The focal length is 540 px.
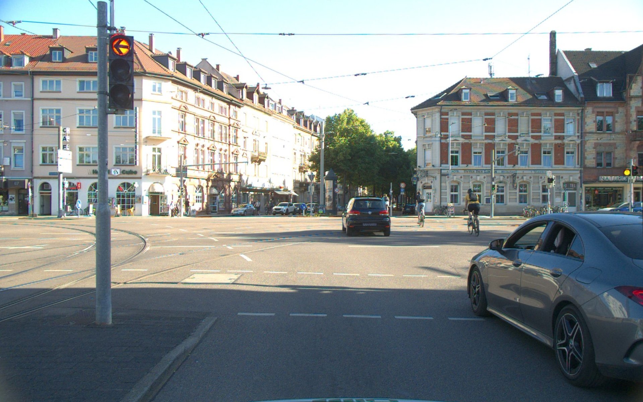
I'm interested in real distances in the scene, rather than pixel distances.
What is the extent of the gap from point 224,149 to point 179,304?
66074mm

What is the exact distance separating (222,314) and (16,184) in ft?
189

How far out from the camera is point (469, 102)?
57699 millimetres

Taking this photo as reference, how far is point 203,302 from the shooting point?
7596 millimetres

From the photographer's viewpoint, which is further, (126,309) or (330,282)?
(330,282)

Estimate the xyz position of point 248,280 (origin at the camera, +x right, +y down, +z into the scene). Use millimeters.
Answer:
(-1374, 1386, 9553)

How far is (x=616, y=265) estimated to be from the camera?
4317 millimetres

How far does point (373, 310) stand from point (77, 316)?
3796 mm

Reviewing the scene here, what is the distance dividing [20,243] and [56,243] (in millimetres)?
997

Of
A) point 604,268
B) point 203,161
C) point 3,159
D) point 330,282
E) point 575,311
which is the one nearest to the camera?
point 604,268

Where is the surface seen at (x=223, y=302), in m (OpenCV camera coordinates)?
(-1.46, 1.42, 7.66)

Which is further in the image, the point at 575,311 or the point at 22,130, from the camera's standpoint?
the point at 22,130

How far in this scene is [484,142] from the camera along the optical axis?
5787cm

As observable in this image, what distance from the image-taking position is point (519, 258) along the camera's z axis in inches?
239

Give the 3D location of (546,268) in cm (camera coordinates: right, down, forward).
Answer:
(218, 67, 538)

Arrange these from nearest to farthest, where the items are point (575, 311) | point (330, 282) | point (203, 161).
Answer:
point (575, 311) < point (330, 282) < point (203, 161)

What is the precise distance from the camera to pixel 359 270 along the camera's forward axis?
36.8 feet

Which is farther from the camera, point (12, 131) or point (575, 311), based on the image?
point (12, 131)

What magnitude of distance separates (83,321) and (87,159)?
56204 millimetres

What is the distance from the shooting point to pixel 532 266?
18.8 ft

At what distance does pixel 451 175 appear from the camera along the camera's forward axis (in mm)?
57833

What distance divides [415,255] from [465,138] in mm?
45974

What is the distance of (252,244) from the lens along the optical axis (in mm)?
16704
